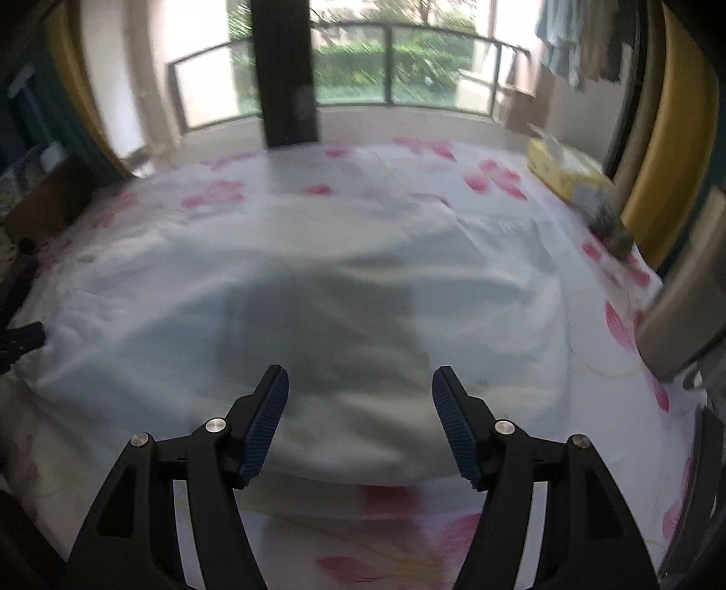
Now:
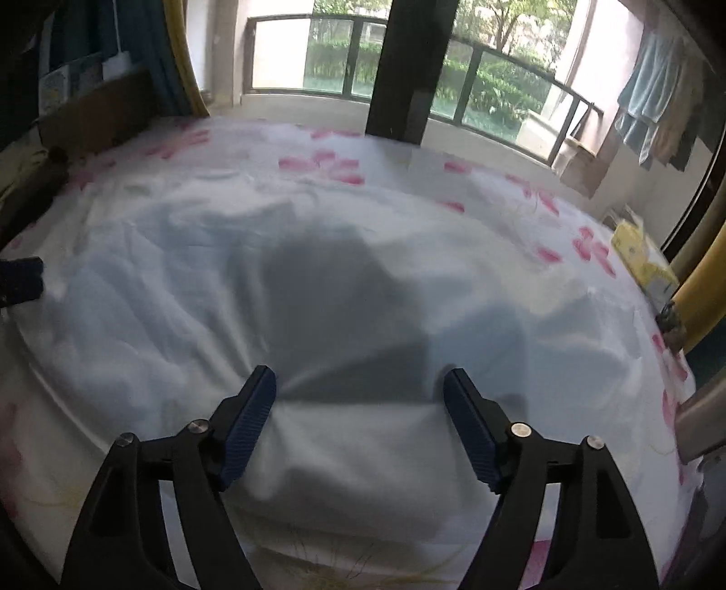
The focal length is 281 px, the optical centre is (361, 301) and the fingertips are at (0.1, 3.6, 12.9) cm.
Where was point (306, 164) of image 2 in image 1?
[201, 198]
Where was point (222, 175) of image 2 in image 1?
[141, 229]
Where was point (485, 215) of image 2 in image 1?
[352, 187]
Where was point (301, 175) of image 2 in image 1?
[195, 210]
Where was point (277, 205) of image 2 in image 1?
[171, 243]
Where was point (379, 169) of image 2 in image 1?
[260, 181]
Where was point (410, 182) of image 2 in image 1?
[283, 182]
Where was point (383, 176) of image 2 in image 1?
[262, 186]
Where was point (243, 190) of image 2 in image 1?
[151, 237]
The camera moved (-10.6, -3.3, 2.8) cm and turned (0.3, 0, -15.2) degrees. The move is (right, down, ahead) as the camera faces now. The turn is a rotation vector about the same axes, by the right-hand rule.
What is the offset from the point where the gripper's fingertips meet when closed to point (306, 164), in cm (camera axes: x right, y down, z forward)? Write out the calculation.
Match in image 1: (201, 198)
Lens distortion: too large to triangulate
Estimated depth ≈ 28.4 cm
Right of the camera ≈ -6.2 cm
Down from the camera ≈ -15.5 cm
Offset = (right, down, depth) − fingertips = (-6.2, -15.5, 28.4) − (0.1, 3.6, 12.9) = (-6.3, -19.1, 15.5) cm
Between the fingers? no
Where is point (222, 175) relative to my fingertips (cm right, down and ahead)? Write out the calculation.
Match in image 1: (141, 229)
Lens distortion: too large to triangulate
Estimated depth ≈ 24.9 cm
Right of the camera ≈ -14.7 cm
Down from the camera ≈ -13.4 cm
Offset = (right, down, depth) − fingertips = (-14.7, -13.4, 24.9) − (0.1, 3.6, 12.9) = (-14.8, -17.0, 12.0) cm
Between the fingers? no
